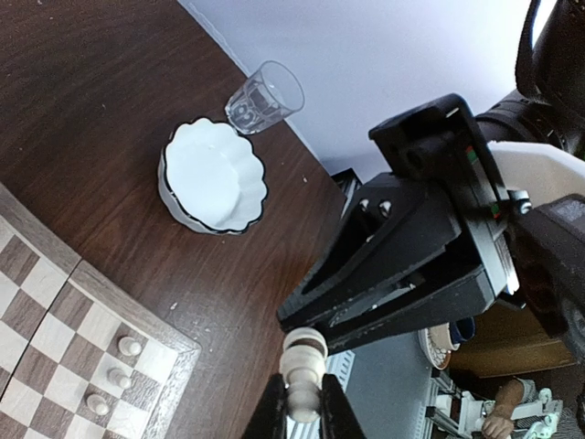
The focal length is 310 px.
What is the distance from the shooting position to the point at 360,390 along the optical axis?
47.6 cm

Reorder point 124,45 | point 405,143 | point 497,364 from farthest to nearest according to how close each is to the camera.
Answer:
1. point 497,364
2. point 124,45
3. point 405,143

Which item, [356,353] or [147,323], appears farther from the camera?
[356,353]

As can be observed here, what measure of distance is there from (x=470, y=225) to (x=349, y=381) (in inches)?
17.46

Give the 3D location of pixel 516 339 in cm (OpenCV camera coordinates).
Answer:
(180.7, 93.2, 203.2)

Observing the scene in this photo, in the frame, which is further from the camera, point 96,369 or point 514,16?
point 514,16

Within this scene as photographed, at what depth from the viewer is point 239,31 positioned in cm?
46.8

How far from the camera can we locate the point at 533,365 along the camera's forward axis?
80.89 inches

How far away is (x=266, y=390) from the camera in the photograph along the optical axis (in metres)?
0.081

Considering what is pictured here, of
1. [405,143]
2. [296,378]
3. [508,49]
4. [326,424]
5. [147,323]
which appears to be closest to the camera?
[326,424]

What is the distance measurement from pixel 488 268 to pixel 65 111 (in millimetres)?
371

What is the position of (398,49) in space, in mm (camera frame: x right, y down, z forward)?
(156, -287, 423)

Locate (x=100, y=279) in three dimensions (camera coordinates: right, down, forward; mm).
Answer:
(-170, 43, 220)

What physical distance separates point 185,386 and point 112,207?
0.187 m

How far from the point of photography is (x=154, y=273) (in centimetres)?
28.5

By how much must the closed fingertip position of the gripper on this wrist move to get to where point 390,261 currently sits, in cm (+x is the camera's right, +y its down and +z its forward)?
(3.0, -4.2, 1.0)

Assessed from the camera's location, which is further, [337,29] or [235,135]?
[337,29]

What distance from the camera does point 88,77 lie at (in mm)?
263

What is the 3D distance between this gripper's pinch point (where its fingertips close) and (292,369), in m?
0.007

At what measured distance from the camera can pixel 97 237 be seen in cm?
24.8

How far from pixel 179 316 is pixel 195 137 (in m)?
0.201

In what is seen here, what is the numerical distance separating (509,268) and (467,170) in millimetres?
51

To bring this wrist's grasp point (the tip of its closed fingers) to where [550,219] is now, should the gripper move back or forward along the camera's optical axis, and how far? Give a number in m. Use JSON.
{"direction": "back", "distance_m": 0.036}

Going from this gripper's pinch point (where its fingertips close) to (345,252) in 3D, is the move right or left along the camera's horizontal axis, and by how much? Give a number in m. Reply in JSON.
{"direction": "right", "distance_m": 0.019}

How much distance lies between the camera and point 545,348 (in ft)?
6.087

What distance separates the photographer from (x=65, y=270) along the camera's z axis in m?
0.198

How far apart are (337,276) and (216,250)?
262 millimetres
